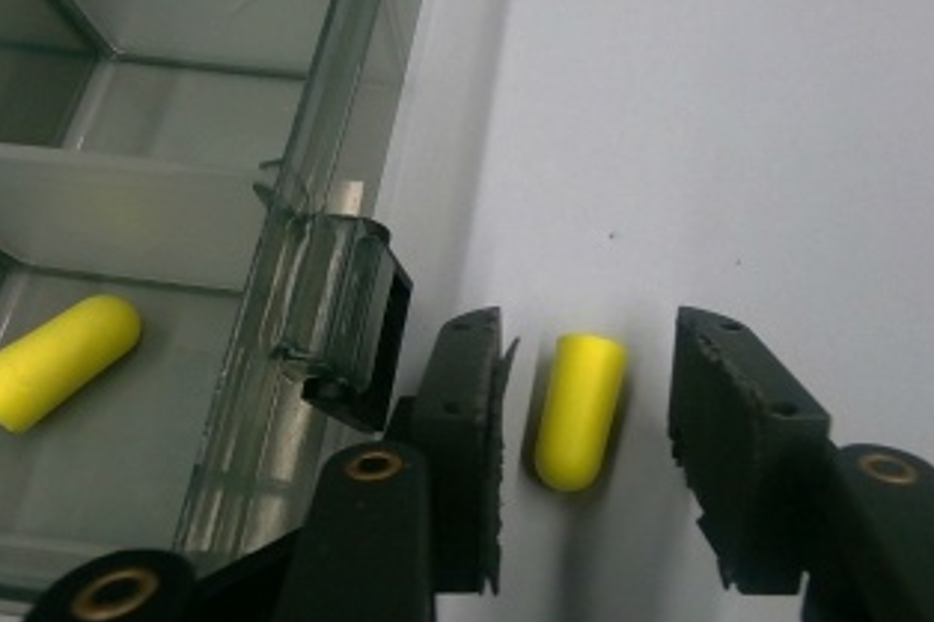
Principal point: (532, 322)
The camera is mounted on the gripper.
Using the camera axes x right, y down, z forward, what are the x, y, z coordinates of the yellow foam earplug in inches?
0.3, 0.6, 4.1
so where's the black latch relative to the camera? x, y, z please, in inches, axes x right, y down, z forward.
-1.0, 0.2, 3.4
